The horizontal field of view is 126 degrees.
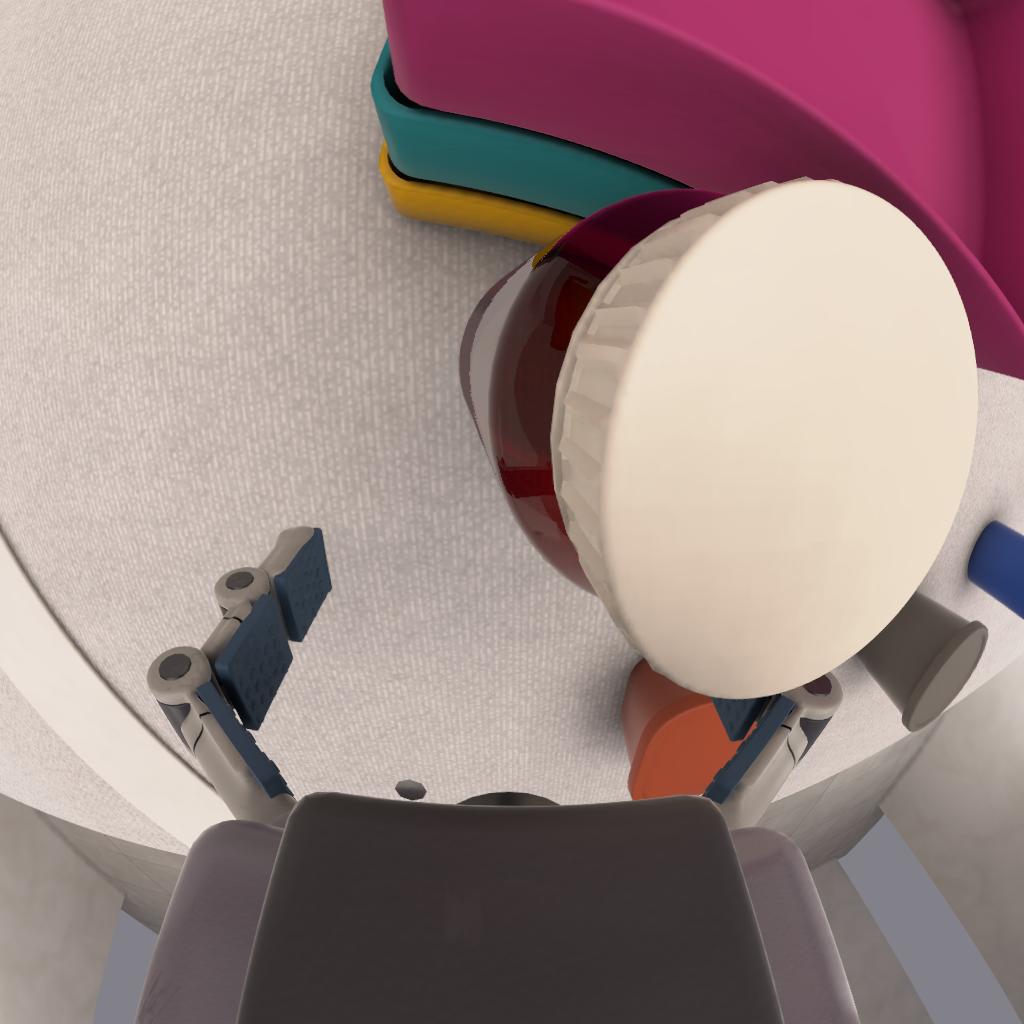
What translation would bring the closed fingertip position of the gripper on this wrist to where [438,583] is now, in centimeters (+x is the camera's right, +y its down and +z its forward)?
(-2.9, 1.6, 6.6)

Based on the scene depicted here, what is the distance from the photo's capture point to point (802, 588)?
52 millimetres

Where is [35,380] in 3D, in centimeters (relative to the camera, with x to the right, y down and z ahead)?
(-23.1, -6.4, 13.4)

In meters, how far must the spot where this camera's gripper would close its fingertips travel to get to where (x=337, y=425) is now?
0.09

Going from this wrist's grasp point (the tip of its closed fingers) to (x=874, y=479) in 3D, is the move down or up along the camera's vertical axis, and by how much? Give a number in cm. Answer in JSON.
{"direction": "up", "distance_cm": 2.0}

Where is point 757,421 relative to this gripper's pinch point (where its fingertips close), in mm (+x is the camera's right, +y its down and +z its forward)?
(29, -25, -98)

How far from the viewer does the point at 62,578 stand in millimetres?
172

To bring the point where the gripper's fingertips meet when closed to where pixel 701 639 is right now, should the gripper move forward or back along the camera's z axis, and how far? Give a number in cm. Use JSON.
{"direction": "back", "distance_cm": 8.8}

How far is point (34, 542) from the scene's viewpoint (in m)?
0.16

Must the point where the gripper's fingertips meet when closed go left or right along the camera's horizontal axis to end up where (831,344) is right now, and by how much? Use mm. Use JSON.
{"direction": "right", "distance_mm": 38}

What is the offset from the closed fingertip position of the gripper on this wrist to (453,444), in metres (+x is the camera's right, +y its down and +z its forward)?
(-0.019, -0.043, 0.043)

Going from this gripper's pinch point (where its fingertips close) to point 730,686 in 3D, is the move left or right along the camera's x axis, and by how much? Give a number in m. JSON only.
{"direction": "right", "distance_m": 0.034}

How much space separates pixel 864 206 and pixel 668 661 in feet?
0.19

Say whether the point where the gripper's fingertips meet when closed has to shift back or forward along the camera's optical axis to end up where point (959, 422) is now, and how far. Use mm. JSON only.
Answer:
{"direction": "back", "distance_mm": 92}

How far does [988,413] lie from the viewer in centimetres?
22.5

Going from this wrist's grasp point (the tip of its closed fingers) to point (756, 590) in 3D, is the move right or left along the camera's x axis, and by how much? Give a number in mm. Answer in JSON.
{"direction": "right", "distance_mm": 33}

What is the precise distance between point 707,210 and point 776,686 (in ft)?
0.21

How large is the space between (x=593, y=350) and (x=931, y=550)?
0.07 metres

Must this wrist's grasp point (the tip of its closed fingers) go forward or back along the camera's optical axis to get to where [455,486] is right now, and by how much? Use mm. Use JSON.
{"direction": "forward", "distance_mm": 50}

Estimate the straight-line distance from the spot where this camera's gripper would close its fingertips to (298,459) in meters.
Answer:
0.10
